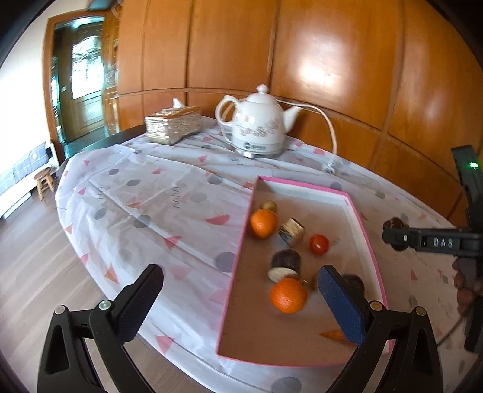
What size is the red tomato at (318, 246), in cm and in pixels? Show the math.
True span ≈ 2.8 cm
Edges: (317, 255), (321, 234)
Apparent span = √((321 − 317)² + (255 − 234)²) = 21 px
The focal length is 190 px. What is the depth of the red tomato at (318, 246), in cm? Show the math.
Distance from the camera = focal length × true span / apparent span = 190 × 2.8 / 21 = 25.3 cm
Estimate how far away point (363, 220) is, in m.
0.316
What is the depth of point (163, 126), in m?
0.489
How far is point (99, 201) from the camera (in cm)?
29.4
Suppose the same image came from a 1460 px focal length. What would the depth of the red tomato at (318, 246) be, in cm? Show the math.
Distance from the camera = focal length × true span / apparent span = 1460 × 2.8 / 21 = 194.7 cm
